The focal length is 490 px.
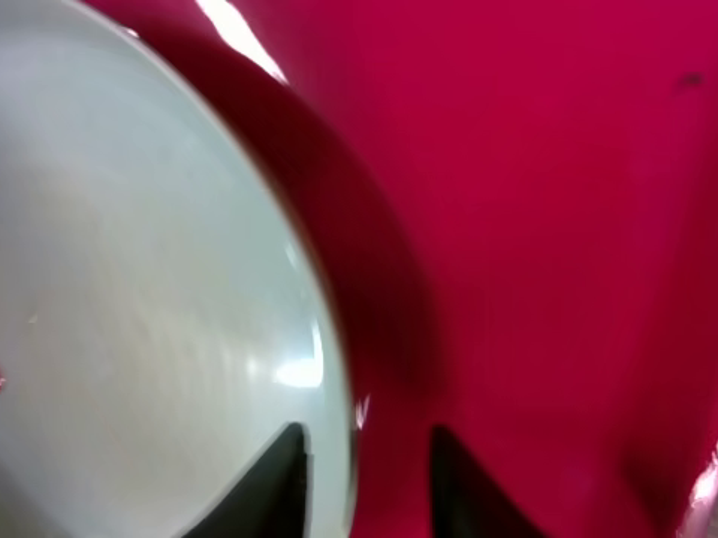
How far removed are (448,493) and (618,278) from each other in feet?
0.165

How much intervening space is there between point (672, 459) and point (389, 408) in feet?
0.191

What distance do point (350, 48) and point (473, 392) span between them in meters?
0.076

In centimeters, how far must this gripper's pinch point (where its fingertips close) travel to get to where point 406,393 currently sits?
2.0

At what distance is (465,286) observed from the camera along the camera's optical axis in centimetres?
10.0

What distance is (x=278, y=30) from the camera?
0.100 m

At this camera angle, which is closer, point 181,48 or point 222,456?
point 181,48

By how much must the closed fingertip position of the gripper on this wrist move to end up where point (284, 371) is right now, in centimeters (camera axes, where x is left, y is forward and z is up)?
(1.9, 1.9, 1.1)

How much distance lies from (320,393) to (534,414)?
1.86 inches

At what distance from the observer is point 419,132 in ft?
0.312

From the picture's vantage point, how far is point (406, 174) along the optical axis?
0.098 meters

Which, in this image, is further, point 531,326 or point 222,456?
point 222,456

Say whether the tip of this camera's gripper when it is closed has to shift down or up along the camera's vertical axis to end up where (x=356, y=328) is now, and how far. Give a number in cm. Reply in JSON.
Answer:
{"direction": "up", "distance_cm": 2.1}

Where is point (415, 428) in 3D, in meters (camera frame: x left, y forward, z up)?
(-0.013, 0.113, -0.037)

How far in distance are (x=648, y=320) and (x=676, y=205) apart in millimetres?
22

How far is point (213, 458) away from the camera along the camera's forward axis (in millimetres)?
131

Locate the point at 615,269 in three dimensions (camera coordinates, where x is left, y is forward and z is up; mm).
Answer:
(-48, 89, 0)

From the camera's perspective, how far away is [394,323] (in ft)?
0.353

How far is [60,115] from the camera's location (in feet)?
0.389

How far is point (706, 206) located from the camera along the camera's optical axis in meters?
0.081

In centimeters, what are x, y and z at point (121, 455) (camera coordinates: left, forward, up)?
(6.9, 14.3, -5.5)

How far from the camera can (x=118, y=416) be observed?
13.9 cm

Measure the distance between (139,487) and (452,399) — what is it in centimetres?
10.0

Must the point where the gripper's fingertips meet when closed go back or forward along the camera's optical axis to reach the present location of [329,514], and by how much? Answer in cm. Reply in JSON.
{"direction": "forward", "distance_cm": 2.7}
